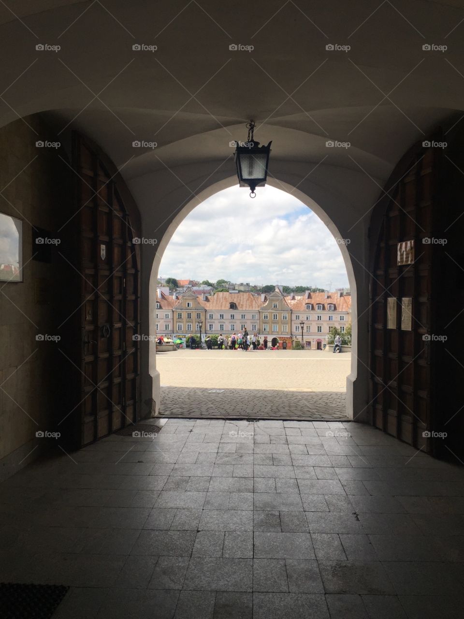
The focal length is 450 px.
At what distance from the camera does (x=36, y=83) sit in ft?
12.9

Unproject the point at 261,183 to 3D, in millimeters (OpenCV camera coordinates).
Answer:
(410, -1735, 6133)

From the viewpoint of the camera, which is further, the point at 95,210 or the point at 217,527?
the point at 95,210

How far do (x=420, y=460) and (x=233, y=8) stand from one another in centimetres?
535

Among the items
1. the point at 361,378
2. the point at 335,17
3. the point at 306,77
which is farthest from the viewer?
the point at 361,378

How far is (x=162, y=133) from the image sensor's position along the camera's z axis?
20.5 ft

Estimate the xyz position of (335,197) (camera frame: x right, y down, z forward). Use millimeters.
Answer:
(1829, -1983, 7887)

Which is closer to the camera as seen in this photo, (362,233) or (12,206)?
(12,206)

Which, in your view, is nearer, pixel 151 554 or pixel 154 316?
pixel 151 554

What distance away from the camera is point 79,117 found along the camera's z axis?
5.71m

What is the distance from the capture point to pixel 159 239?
7.87 metres

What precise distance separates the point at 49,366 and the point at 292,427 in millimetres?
3782

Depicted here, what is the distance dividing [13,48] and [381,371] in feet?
20.7

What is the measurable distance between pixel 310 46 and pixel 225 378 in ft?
30.8

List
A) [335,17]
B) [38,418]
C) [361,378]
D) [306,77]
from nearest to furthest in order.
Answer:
1. [335,17]
2. [306,77]
3. [38,418]
4. [361,378]

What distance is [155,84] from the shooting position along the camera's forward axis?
4.45 metres

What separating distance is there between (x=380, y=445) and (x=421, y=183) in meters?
3.69

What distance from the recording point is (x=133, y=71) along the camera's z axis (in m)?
4.12

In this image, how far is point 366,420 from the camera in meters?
7.61

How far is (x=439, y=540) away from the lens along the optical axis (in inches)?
147

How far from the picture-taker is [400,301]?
654 cm

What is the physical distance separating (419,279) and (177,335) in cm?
7168

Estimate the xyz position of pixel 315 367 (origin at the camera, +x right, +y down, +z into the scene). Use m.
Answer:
(2.73, 1.90, 14.51)
